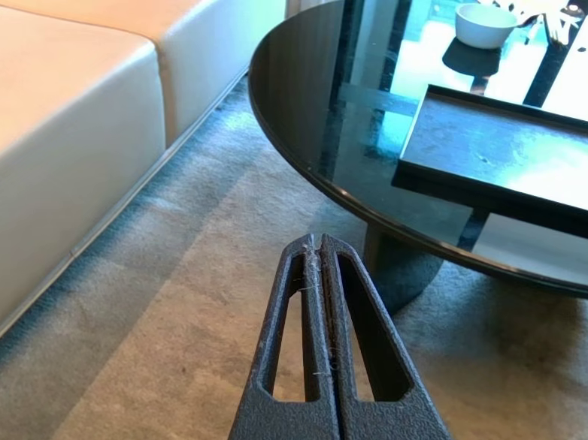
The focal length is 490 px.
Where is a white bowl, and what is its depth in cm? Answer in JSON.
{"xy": [480, 28], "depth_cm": 92.3}
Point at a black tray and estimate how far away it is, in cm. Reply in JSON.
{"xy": [574, 175], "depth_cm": 65.5}
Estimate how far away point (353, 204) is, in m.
0.605
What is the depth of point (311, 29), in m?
0.957
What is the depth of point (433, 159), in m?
0.661
